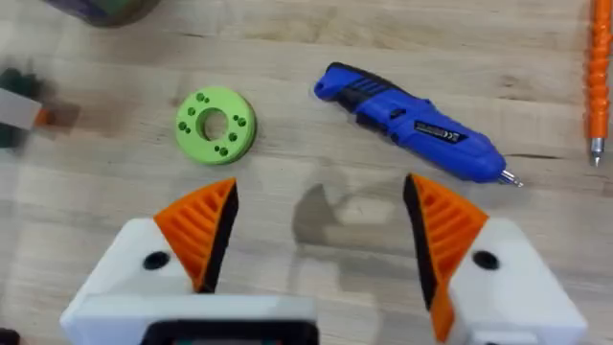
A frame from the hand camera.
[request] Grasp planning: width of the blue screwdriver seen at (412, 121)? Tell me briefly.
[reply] The real width of the blue screwdriver seen at (412, 121) is roughly 49 millimeters.
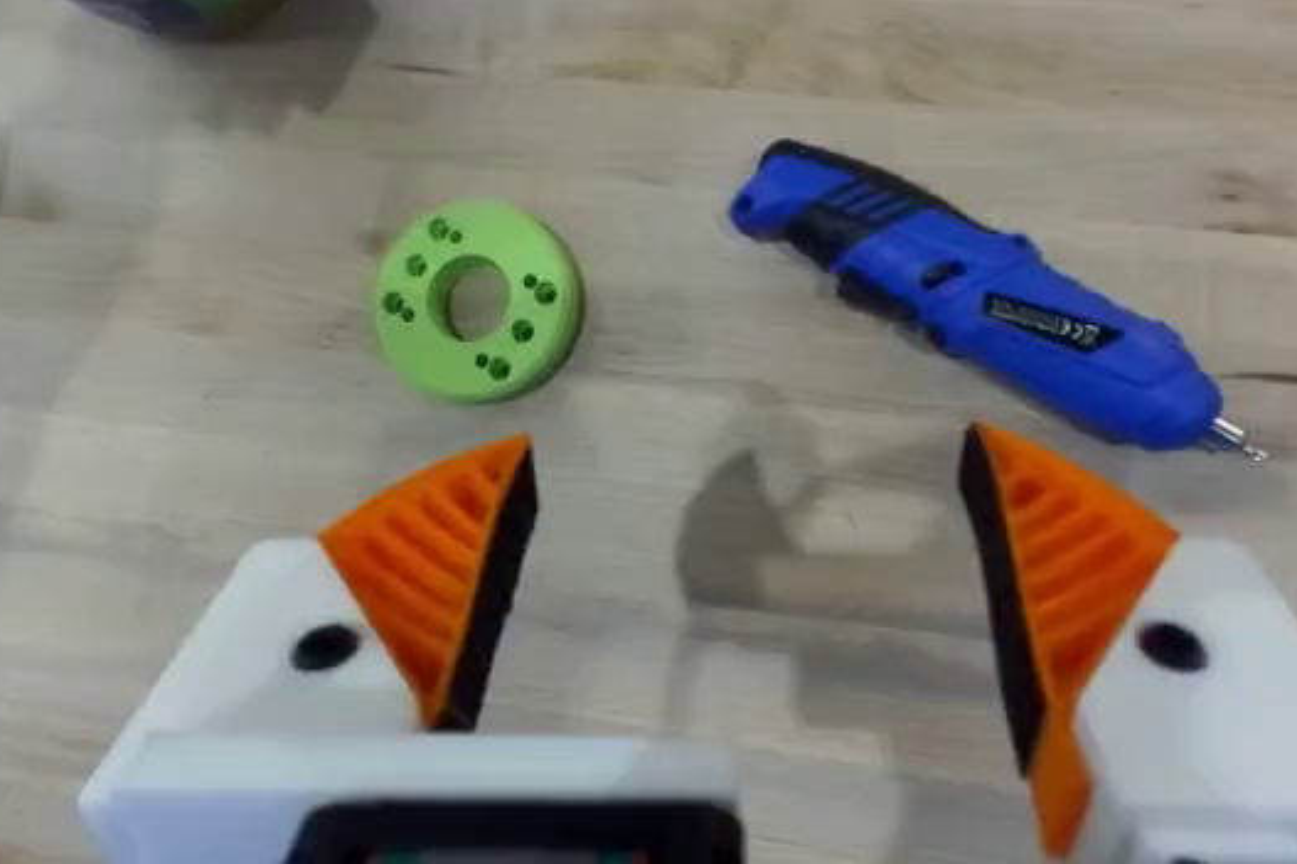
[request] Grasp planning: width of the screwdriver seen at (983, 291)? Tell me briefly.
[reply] The real width of the screwdriver seen at (983, 291) is roughly 50 millimeters.
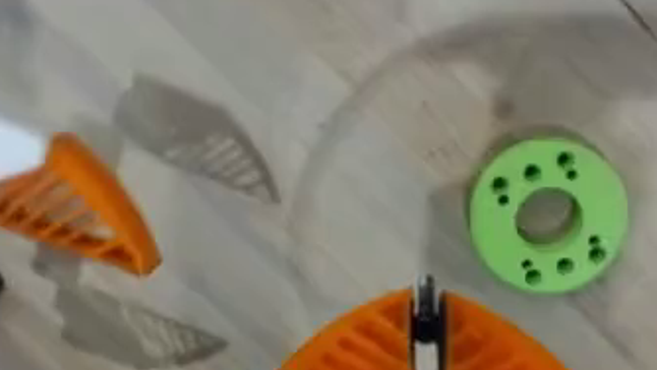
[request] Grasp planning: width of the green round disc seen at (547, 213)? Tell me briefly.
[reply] The real width of the green round disc seen at (547, 213) is roughly 88 millimeters.
